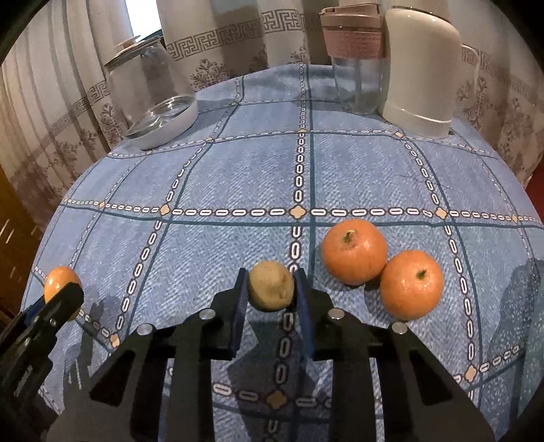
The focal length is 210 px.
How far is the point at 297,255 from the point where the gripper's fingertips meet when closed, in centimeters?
2.4

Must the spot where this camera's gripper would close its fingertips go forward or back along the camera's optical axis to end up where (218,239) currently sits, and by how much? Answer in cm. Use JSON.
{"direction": "forward", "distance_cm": 2.9}

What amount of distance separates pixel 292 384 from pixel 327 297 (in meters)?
0.05

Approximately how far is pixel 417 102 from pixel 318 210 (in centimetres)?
22.1

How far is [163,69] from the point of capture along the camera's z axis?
9.93 inches

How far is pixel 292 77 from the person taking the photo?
0.33 metres

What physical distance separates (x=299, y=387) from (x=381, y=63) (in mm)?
357

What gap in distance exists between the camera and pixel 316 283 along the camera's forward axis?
0.12m

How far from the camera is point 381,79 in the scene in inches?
8.66

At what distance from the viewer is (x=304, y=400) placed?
0.08 m

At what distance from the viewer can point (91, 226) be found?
19.3 cm

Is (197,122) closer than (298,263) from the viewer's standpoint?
No

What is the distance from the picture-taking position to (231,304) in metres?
0.09

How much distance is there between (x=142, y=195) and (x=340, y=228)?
8.49 inches

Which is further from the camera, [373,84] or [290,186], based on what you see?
[373,84]

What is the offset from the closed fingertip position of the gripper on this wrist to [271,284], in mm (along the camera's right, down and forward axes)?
(0, -4, -23)

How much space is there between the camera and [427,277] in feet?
0.27

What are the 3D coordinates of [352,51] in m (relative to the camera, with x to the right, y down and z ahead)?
(0.108, -0.221, 0.186)

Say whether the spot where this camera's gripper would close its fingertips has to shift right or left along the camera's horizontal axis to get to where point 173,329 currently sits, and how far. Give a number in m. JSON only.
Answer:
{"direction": "left", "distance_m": 0.041}

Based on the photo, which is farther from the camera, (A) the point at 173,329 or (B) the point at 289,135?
(B) the point at 289,135

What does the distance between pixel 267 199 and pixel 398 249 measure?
0.363ft

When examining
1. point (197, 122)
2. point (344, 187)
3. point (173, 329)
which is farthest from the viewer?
point (197, 122)

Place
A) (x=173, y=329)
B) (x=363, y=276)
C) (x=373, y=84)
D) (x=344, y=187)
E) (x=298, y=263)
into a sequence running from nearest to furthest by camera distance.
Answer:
(x=173, y=329)
(x=363, y=276)
(x=298, y=263)
(x=344, y=187)
(x=373, y=84)

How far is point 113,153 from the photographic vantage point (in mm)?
314

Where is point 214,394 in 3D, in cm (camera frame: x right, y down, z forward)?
(-3.2, 9.9, 8.7)

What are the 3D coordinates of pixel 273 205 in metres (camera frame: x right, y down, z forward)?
(0.003, -0.013, 0.167)

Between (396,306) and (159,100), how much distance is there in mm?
458
